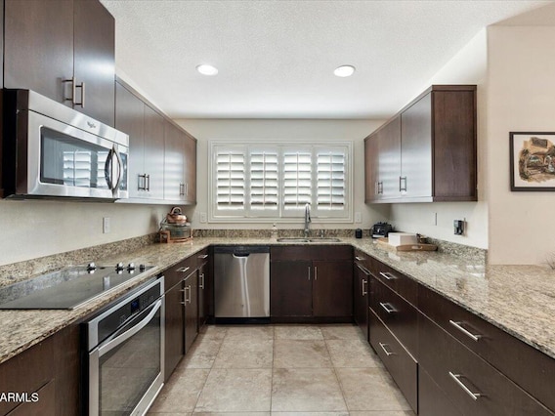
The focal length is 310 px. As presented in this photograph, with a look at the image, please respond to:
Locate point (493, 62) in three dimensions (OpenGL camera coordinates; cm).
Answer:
(143, 97, -203)

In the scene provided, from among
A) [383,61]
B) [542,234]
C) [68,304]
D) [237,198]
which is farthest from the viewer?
[237,198]

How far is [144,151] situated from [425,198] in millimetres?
2220

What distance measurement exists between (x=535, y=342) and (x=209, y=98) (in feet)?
10.5

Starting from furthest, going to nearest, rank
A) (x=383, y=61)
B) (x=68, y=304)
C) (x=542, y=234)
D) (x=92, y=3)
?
(x=383, y=61)
(x=542, y=234)
(x=92, y=3)
(x=68, y=304)

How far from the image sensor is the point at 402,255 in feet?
8.22

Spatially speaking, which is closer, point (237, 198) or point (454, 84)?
point (454, 84)

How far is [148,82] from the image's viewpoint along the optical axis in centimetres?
289

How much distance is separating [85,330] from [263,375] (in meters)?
1.53

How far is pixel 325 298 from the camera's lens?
11.0 feet

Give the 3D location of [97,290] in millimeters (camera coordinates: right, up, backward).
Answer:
(-837, -384, -1449)

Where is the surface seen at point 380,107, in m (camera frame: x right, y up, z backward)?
(1.20, 1.17, -3.60)

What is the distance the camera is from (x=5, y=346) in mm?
874

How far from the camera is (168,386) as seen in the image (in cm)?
222

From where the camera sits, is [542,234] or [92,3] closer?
[92,3]

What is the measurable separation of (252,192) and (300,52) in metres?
1.98

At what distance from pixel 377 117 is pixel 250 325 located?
297cm

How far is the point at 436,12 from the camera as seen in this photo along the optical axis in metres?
1.85

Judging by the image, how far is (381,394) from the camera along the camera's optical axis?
6.96 feet

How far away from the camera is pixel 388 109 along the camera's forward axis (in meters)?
3.68

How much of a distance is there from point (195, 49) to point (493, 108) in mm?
2107

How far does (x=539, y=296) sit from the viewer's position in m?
1.35

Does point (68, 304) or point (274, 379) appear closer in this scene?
point (68, 304)
